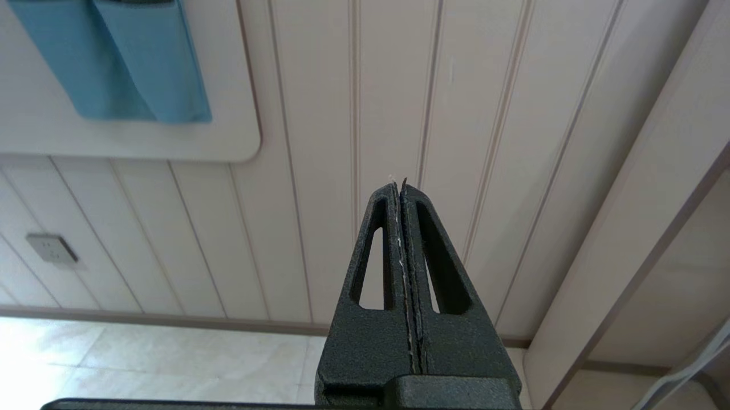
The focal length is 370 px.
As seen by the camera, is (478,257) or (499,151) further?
(478,257)

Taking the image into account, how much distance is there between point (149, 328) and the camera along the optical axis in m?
1.035

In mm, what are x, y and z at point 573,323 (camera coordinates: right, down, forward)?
(418, 226, 740)

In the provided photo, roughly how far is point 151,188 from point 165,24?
13.97 inches

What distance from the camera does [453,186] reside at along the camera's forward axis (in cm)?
70.6

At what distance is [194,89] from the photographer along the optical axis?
57.5 centimetres

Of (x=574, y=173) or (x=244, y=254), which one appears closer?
(x=574, y=173)

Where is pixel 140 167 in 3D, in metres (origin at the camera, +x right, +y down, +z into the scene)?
(-0.433, -0.083, 0.712)

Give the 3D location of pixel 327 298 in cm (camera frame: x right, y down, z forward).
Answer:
(-9.6, 22.3, 94.3)

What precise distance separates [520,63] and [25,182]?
959mm

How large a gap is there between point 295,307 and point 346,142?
0.511 meters

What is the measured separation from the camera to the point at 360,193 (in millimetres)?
730

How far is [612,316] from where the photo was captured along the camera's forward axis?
0.627 metres

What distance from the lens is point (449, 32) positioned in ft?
1.763

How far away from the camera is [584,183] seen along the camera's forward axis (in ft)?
2.241

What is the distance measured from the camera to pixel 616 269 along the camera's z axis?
611 mm

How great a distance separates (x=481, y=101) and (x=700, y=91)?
0.892ft

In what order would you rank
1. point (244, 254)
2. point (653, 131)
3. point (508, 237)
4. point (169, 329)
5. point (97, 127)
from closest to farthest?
point (653, 131), point (97, 127), point (508, 237), point (244, 254), point (169, 329)

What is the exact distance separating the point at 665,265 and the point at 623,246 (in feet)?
0.799

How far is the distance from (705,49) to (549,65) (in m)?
0.177

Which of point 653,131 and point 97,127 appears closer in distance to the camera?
point 653,131

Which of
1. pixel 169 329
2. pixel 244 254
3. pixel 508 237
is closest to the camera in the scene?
pixel 508 237

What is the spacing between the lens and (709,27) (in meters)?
0.460
